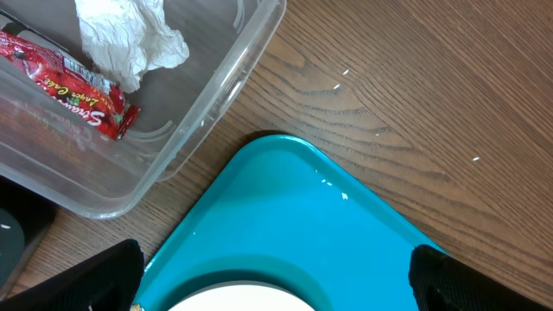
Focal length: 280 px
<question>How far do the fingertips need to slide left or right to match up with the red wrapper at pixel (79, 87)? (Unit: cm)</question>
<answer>Left by 13.5 cm</answer>
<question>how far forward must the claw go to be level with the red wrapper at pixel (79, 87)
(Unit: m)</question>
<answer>0.121 m</answer>
